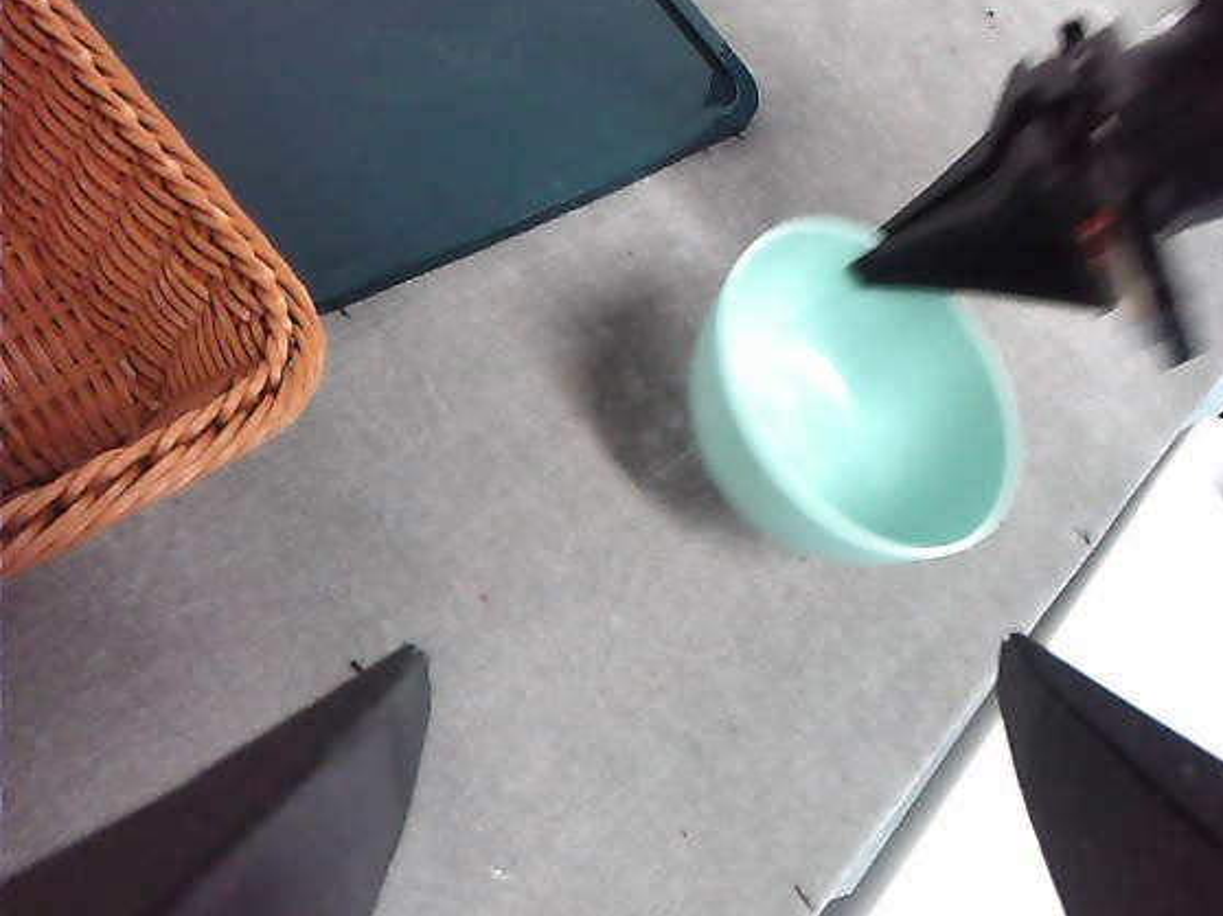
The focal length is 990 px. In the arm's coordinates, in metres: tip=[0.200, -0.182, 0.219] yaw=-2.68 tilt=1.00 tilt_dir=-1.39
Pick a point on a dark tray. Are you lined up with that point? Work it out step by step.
Dark tray: at (419, 77)
Where the gripper would land, going straight down: (445, 902)
Gap right in the picture ≈ -0.056 m
Gap up in the picture ≈ 0.294 m
Picture right, in the arm's axes = (cos(yaw), sin(yaw)) = (cos(-2.68), sin(-2.68)) = (-0.895, -0.445)
Picture up, in the arm's axes = (-sin(yaw), cos(yaw)) = (0.445, -0.895)
Move = gap right * picture right + gap up * picture up = -0.056 * (-0.895, -0.445) + 0.294 * (0.445, -0.895) = (0.181, -0.238) m
New position = tip + move = (0.200, -0.182) + (0.181, -0.238) = (0.381, -0.420) m
Distance to move = sqrt(0.181^2 + (-0.238)^2) = 0.299 m
Lined up (within 0.02 m)? 0.299 >= 0.02, so no
